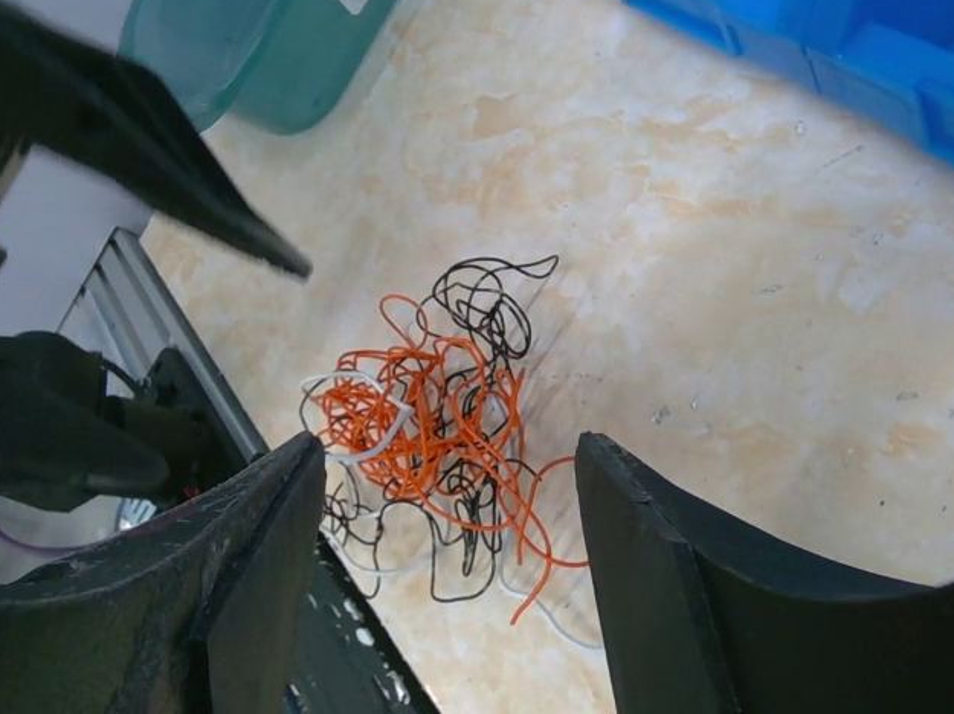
> side-to-side offset of the blue bin at (953, 73) from fingertips
Right: 5.6 inches
> How far ahead of your fingertips is the blue bin at (953, 73), counting only the way the gripper faces?
Approximately 3.9 inches
